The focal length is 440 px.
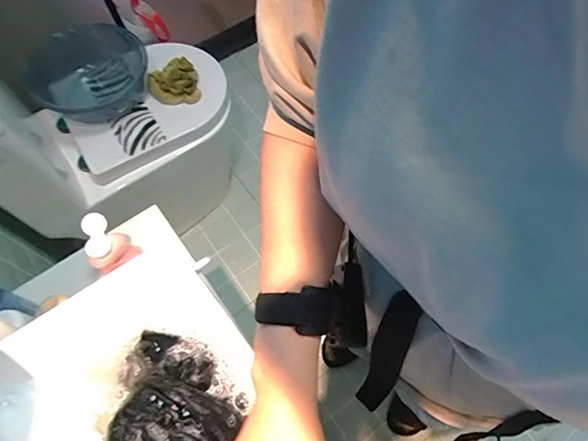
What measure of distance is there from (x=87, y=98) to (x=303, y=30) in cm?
109.8

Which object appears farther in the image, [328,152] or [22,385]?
[22,385]

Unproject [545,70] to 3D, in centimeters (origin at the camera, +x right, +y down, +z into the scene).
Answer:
(9.1, -5.5, 15.4)

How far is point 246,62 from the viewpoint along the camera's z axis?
1.792 metres

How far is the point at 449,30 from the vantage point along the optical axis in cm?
17.5

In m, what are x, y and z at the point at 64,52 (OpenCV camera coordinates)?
(-0.585, -0.432, 1.188)

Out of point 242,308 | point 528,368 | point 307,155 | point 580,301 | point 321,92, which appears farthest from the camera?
point 242,308

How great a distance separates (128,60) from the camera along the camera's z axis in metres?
1.257

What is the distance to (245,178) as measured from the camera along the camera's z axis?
156.9cm

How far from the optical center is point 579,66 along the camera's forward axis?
14.3 centimetres

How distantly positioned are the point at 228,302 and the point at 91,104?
66.9 centimetres

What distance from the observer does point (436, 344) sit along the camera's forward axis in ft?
1.126

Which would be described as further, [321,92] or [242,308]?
[242,308]

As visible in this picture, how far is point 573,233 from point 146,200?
4.414 feet

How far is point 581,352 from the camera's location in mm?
178

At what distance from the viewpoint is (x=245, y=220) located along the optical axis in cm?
149.2

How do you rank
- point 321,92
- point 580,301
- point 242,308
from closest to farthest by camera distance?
point 580,301 → point 321,92 → point 242,308

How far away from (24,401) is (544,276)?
0.552 m

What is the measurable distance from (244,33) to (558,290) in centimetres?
182.5

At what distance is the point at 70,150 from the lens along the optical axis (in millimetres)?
1137

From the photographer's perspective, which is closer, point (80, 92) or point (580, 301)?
point (580, 301)

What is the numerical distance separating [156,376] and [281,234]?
28.1cm

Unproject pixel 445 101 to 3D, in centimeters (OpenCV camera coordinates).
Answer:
(6.7, -5.2, 19.0)
